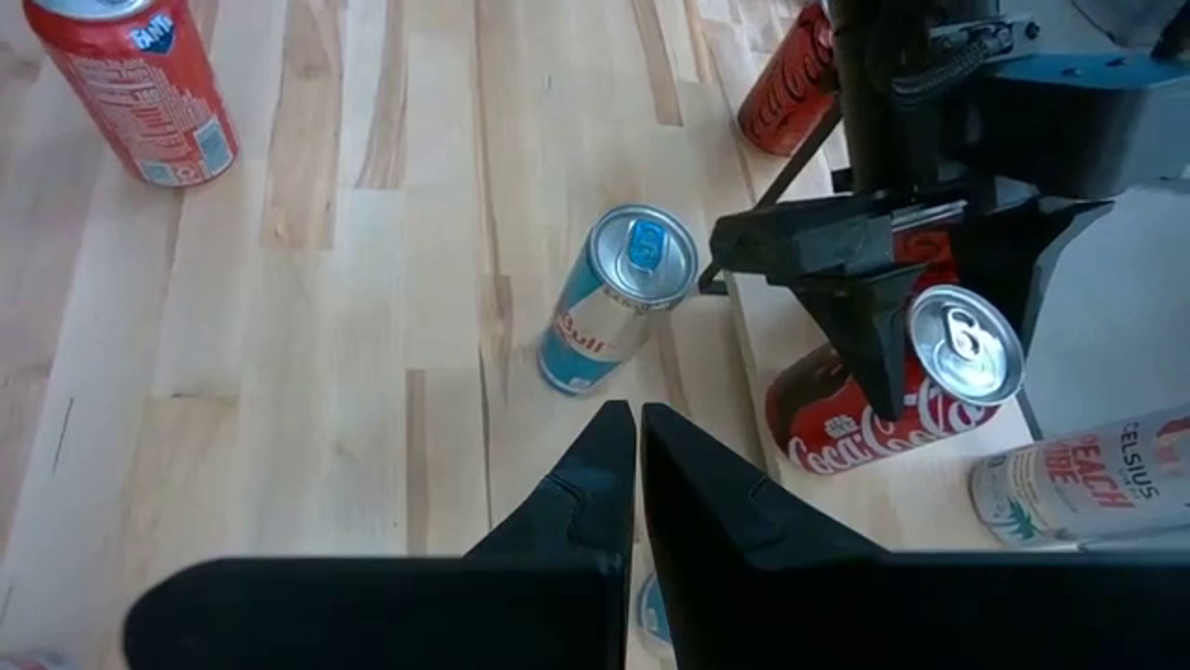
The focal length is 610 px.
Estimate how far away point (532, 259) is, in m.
0.412
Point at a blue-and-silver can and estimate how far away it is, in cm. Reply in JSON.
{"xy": [634, 272], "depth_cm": 26.8}
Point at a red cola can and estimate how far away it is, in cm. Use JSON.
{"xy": [121, 43], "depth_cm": 27.5}
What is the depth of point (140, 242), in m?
0.349
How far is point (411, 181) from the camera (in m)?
0.413
